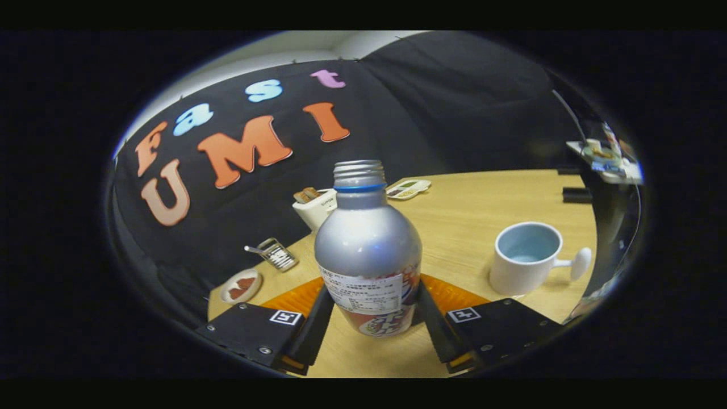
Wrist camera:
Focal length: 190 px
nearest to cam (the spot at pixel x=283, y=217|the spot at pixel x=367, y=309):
the spot at pixel x=367, y=309
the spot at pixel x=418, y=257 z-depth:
3.8 inches
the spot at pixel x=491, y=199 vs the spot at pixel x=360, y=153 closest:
the spot at pixel x=491, y=199
